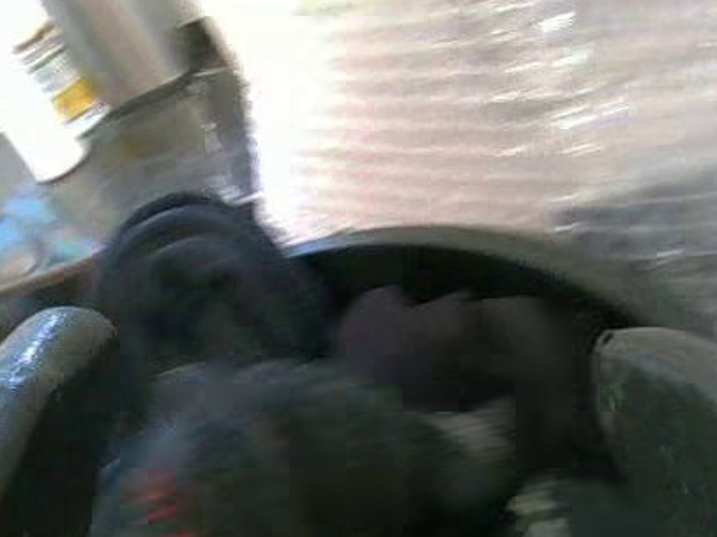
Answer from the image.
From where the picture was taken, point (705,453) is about 79 mm away.
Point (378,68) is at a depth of 234 mm.
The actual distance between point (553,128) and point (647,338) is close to 150 mm.
